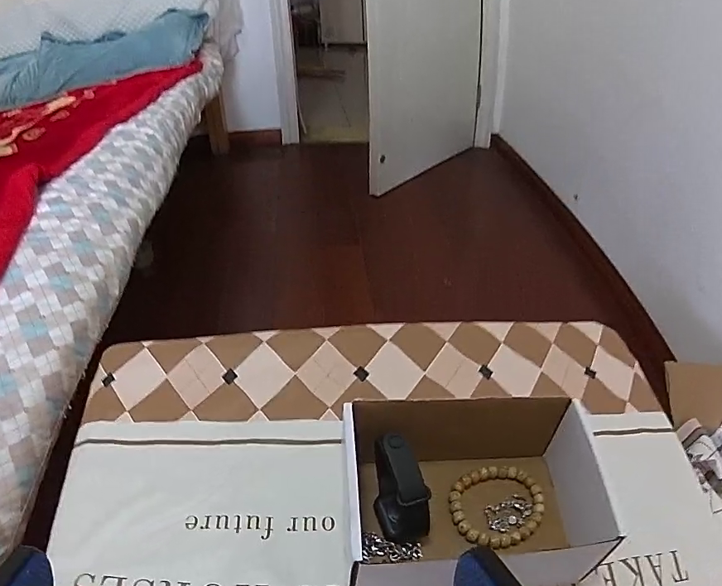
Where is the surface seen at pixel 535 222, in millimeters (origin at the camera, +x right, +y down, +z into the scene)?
(620, -268, 1725)

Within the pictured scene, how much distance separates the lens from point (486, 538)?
32.8 cm

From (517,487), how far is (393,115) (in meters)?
1.500

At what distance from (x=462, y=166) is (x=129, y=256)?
1.633m

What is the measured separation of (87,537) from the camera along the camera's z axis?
0.305 meters

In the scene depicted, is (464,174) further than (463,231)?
Yes

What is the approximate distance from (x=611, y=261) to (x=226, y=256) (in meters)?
1.144

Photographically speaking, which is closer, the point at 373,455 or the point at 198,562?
the point at 198,562

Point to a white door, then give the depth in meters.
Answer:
(421,7), 1.566 meters

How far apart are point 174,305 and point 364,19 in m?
1.037

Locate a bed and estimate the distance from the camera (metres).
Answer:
(49, 305), 0.519 metres

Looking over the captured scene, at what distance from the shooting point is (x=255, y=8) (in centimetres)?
180.9

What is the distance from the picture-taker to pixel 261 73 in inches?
78.46

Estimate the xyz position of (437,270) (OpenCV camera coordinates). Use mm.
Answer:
(216, -68, 1429)

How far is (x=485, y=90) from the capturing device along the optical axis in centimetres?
211.2

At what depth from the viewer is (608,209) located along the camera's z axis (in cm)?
140.6

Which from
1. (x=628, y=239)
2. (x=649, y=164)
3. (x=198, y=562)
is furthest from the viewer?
(x=628, y=239)

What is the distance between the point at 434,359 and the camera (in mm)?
485

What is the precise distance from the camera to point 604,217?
144.2 centimetres
